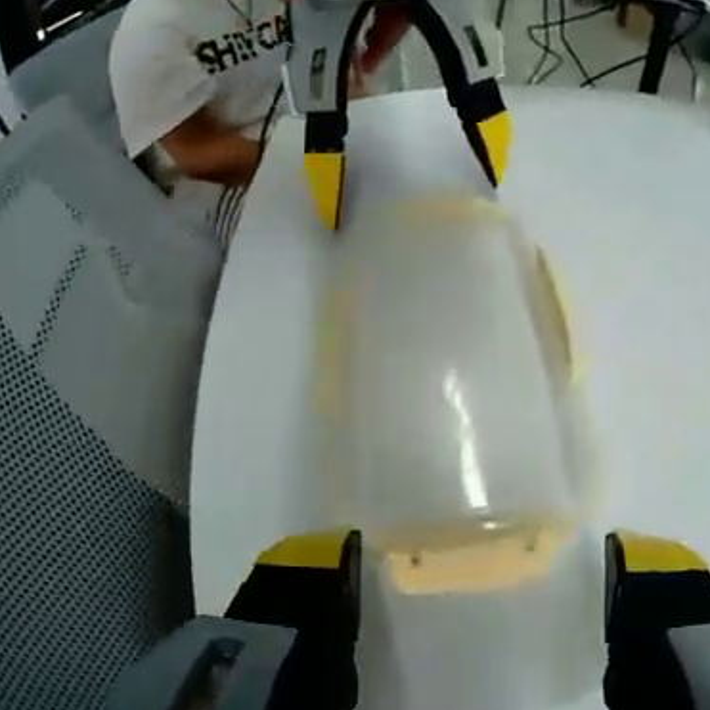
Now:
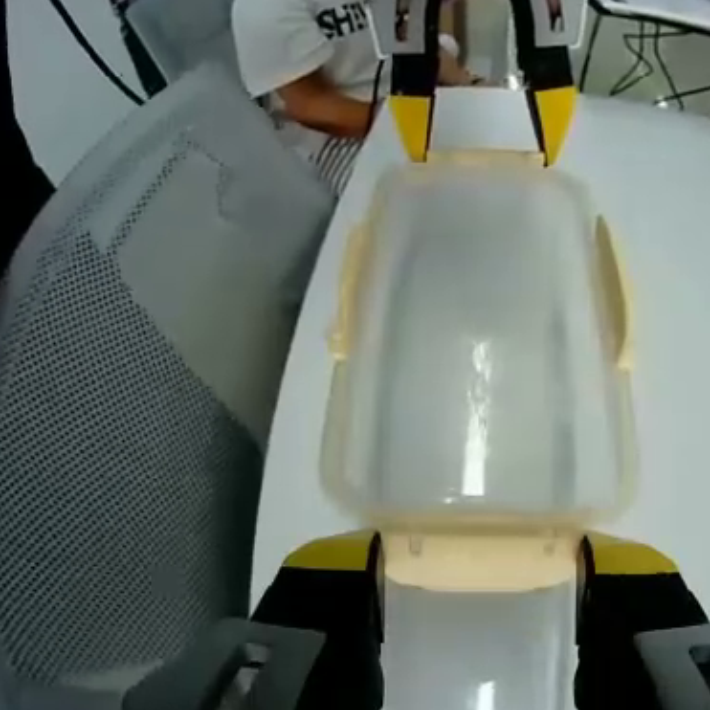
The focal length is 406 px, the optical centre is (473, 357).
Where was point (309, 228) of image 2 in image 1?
[192, 296]
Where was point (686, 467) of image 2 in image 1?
out of view
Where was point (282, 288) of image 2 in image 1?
[168, 382]
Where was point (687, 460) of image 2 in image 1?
out of view
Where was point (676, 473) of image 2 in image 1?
out of view
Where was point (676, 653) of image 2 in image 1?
on the gripper
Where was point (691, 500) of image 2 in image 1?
out of view
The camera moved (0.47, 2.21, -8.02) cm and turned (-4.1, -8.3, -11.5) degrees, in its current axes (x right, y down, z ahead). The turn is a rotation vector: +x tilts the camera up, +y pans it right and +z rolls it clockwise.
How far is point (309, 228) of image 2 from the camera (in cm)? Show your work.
Match in image 1: (192, 296)
Lens distortion: too large to triangulate
Depth by eye ≈ 30.8 cm
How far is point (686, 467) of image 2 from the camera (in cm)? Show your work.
Match in image 1: out of view, so can't triangulate
Depth by eye ≈ 21.6 cm
